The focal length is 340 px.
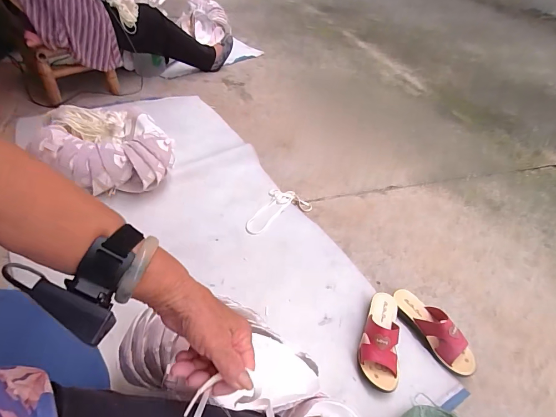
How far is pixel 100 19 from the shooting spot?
1.327 metres

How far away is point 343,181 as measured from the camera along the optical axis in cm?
125.4

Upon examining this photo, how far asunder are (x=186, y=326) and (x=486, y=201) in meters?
1.268

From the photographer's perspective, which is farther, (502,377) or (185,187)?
(185,187)

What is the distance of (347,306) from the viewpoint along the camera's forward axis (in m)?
0.859

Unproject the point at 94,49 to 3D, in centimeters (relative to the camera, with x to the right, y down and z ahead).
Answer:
(-75.8, -65.9, 139.0)

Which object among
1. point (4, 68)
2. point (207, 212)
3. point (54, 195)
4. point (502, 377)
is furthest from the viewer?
point (4, 68)

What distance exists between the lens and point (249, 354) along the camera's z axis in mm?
328

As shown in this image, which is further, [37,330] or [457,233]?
[457,233]

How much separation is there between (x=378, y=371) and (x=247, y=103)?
1.288m

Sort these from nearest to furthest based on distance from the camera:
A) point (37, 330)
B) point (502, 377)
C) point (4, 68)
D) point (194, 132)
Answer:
1. point (37, 330)
2. point (502, 377)
3. point (194, 132)
4. point (4, 68)

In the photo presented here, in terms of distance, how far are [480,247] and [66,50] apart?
1650mm

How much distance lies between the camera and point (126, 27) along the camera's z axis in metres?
1.380

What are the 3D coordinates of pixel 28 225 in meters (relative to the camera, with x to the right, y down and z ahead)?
(-0.199, 0.014, 0.268)

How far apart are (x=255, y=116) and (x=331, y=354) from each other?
1.131m

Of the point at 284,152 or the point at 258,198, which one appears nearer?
the point at 258,198

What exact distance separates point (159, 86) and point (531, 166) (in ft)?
5.813

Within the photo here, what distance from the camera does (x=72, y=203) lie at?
0.284 metres

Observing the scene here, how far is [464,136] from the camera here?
62.46 inches

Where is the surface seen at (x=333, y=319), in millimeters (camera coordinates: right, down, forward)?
(138, 274, 832)

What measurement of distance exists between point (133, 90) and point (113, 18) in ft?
1.147

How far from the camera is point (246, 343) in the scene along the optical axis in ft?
1.070

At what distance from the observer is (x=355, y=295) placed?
0.884m
